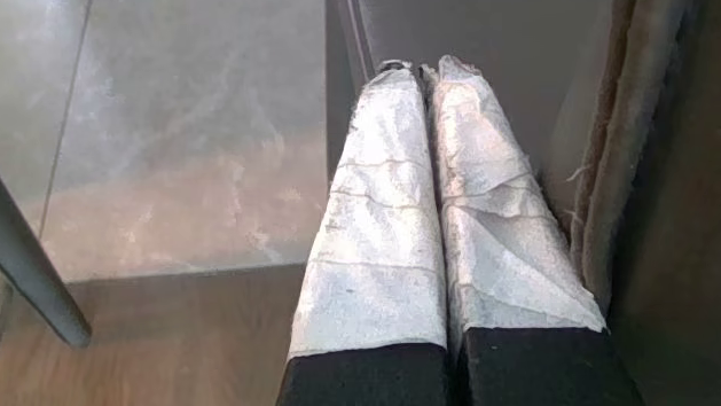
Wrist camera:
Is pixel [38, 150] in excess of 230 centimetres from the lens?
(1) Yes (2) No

2

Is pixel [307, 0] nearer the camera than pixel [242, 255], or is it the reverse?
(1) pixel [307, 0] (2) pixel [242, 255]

2

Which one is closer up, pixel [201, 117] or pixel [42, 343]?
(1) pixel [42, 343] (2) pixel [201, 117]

1

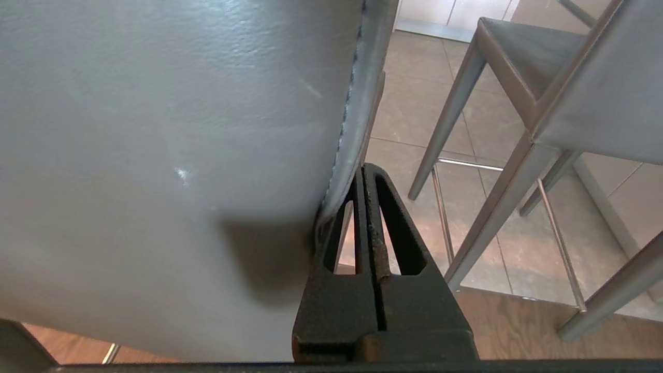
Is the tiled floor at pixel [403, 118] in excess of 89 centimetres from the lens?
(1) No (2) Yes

2

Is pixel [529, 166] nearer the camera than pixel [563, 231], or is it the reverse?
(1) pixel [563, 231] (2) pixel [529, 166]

2

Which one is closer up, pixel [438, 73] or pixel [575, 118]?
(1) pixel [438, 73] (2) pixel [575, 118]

2

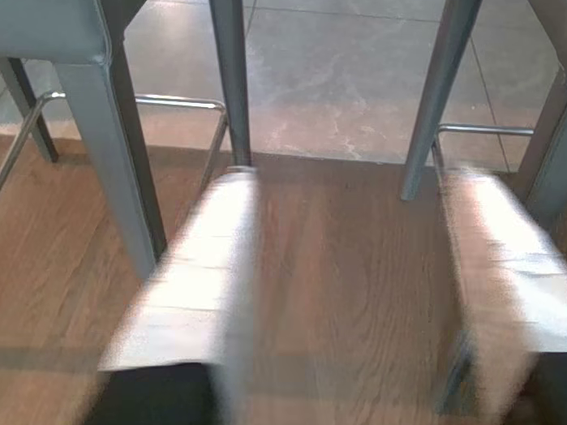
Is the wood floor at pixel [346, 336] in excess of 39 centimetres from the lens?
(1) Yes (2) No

1

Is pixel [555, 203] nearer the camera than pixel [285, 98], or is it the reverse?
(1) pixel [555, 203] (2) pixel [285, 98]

1

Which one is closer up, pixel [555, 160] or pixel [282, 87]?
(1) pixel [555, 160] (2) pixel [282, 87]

1

